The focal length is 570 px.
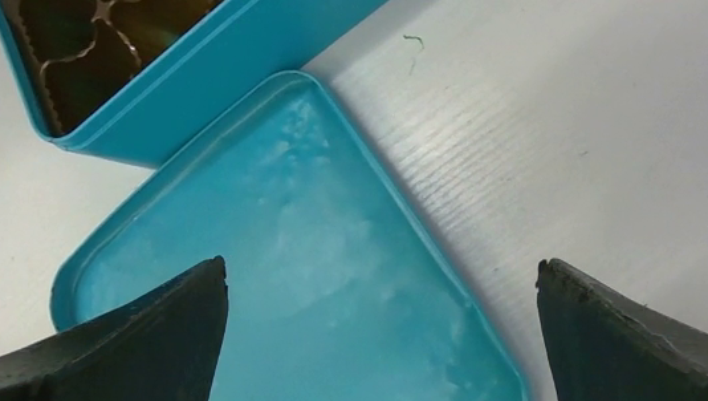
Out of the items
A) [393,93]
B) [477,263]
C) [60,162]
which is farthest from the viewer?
[60,162]

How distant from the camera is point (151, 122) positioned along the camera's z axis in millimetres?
250

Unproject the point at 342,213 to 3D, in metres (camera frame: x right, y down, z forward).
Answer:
(-0.004, 0.005, 0.245)

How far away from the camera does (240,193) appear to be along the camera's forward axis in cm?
26.8

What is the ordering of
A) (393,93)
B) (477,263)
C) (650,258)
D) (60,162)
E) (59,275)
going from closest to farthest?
(650,258)
(477,263)
(393,93)
(59,275)
(60,162)

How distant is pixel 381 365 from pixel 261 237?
0.078m

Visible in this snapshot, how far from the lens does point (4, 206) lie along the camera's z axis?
0.338 metres

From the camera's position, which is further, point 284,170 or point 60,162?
point 60,162

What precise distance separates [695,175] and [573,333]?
111 millimetres

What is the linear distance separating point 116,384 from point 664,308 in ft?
0.582

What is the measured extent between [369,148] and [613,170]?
0.095 metres

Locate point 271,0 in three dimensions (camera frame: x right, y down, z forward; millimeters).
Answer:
(-31, -75, 218)

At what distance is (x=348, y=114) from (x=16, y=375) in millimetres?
190

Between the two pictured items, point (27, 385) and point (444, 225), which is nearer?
point (27, 385)

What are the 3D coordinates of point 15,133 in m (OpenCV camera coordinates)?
(-0.195, -0.039, 0.341)

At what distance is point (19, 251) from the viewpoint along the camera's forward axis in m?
0.328

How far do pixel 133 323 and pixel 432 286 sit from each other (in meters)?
0.143

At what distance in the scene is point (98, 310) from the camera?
0.969 ft

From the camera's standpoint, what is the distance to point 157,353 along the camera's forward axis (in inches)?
4.07

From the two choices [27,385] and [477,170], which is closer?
[27,385]

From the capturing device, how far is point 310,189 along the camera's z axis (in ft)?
0.830

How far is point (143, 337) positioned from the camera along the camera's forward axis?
9.9 cm

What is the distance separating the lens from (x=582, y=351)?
11.2cm
